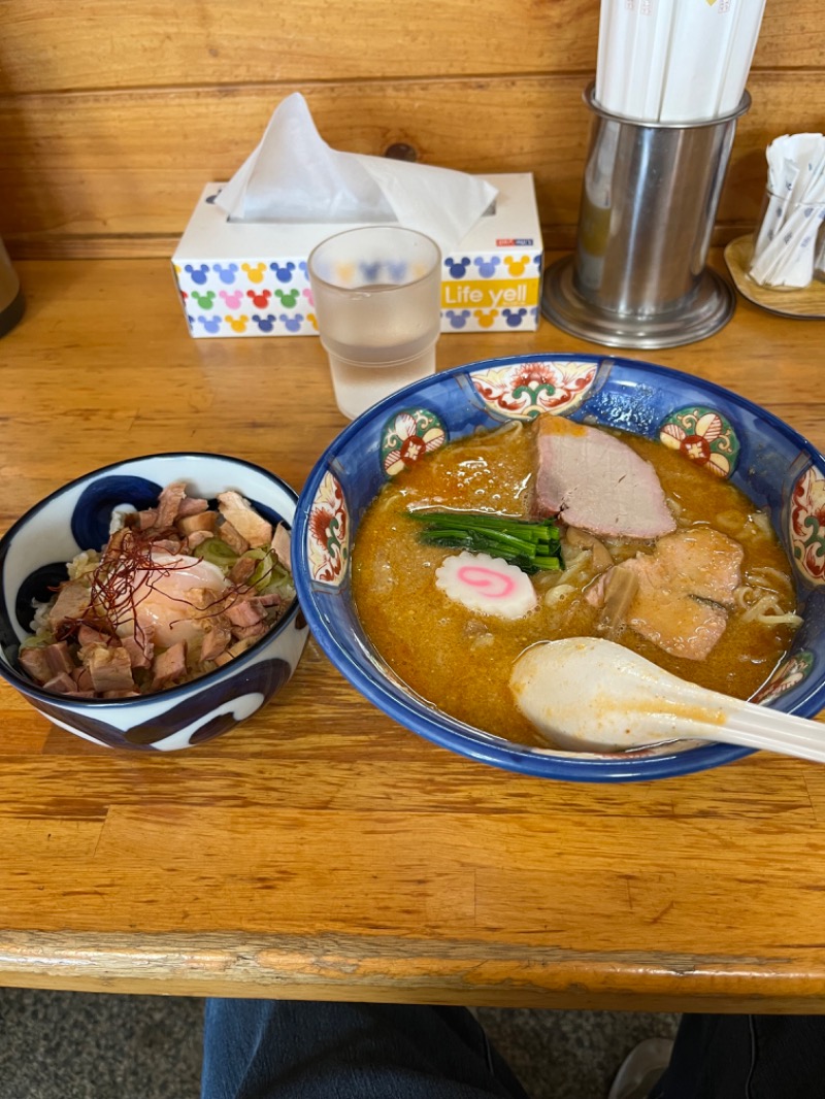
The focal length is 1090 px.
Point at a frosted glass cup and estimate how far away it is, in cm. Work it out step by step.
Pixel: (376, 311)
Edge pixels: (372, 403), (381, 226)
Size in pixels = √((381 - 372)² + (403 - 226)²) = 177 px
True size ≈ 9.5 cm
Distance from the camera = focal length · true size / size in pixels = 1090 · 9.5 / 177 = 58.5 cm
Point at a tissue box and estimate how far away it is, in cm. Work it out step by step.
Pixel: (281, 288)
Edge pixels: (175, 278), (541, 262)
Size in pixels = √((541 - 175)² + (278 - 262)²) = 366 px
True size ≈ 21.5 cm
Distance from the camera = focal length · true size / size in pixels = 1090 · 21.5 / 366 = 64.0 cm
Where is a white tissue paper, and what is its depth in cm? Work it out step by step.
Pixel: (348, 185)
Edge pixels: (242, 165), (487, 209)
Size in pixels = √((487 - 242)² + (209 - 165)²) = 249 px
True size ≈ 14.6 cm
Distance from the camera = focal length · true size / size in pixels = 1090 · 14.6 / 249 = 63.9 cm
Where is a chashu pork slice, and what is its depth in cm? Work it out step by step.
Pixel: (679, 590)
Edge pixels: (616, 625), (743, 555)
Size in pixels = √((743 - 616)² + (625 - 555)²) = 145 px
True size ≈ 6.4 cm
Distance from the camera = focal length · true size / size in pixels = 1090 · 6.4 / 145 = 48.1 cm
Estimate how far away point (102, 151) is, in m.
0.701
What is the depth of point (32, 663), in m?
0.452
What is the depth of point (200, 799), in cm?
45.1
